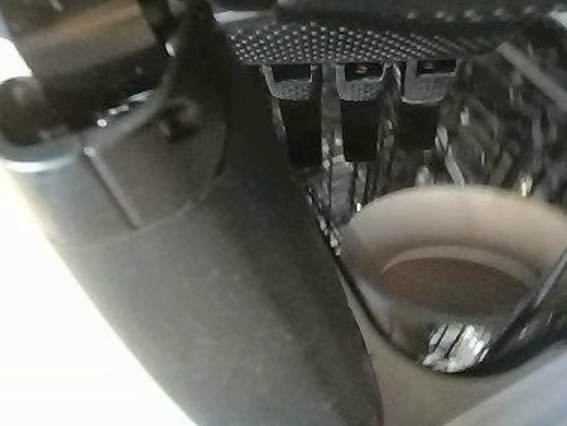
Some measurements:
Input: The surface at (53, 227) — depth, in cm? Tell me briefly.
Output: The surface at (53, 227) sits 6.1 cm from the camera.
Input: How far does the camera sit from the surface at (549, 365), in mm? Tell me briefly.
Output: Looking through the camera, the surface at (549, 365) is about 93 mm away.
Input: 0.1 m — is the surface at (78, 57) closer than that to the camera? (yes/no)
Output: Yes.
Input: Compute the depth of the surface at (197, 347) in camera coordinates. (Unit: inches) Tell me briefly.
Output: From where the picture was taken, the surface at (197, 347) is about 2.7 in away.
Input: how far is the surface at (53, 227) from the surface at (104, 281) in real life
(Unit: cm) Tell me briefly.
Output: The estimated distance from the surface at (53, 227) to the surface at (104, 281) is 1.0 cm.
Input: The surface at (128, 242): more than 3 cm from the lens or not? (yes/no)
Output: Yes.
